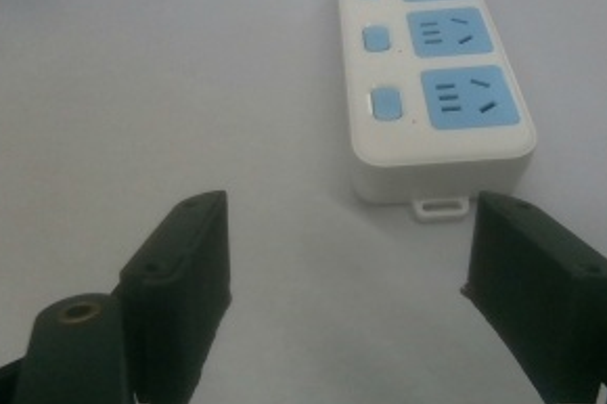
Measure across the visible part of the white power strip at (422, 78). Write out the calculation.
True span ≈ 7.0 cm
Opposite edges: (347, 84), (512, 72)
Apparent span = √((512 − 347)² + (84 − 72)²) = 165 px
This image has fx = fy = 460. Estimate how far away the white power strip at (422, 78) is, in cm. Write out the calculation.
Depth = focal length × true span ÷ apparent span = 460 × 7.0 ÷ 165 = 19.5 cm
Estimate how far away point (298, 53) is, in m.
0.256
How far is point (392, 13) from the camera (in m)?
0.221
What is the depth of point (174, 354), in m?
0.070
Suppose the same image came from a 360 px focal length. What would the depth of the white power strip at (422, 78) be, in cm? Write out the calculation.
Depth = focal length × true span ÷ apparent span = 360 × 7.0 ÷ 165 = 15.3 cm
